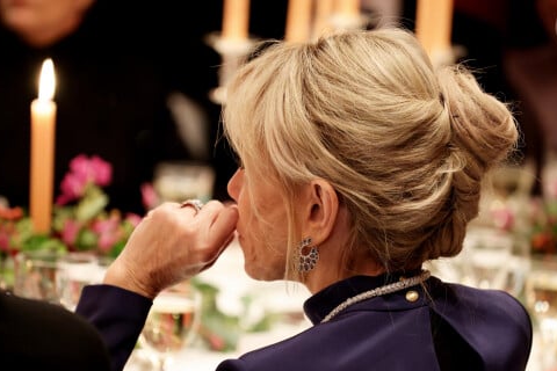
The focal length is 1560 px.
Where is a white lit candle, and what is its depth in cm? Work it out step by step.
Pixel: (43, 150)
Opposite edges: (41, 231), (45, 59)
Apparent size = √((45 − 41)² + (231 − 59)²) = 172 px
Physical size ≈ 19.5 cm
Distance from the camera = focal length × physical size ÷ apparent size = 1560 × 19.5 ÷ 172 = 176.9 cm
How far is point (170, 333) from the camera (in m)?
1.601
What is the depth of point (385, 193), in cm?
138.1
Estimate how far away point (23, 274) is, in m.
1.700
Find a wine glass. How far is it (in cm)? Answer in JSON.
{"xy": [168, 336], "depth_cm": 160.0}
